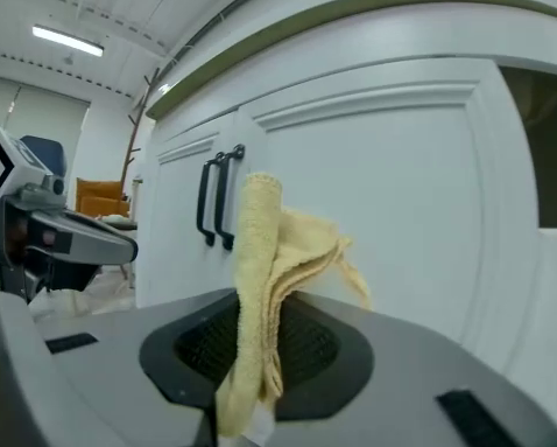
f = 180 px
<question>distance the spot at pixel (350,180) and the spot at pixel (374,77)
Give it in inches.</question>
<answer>~4 in</answer>
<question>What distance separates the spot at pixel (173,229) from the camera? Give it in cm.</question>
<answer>~28 cm</answer>
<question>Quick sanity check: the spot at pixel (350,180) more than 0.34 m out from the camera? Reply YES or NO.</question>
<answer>NO</answer>
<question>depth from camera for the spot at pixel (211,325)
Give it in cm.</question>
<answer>~7 cm</answer>
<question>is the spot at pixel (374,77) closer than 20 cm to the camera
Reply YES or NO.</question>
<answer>YES</answer>
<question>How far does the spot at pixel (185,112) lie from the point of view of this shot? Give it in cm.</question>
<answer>~28 cm</answer>
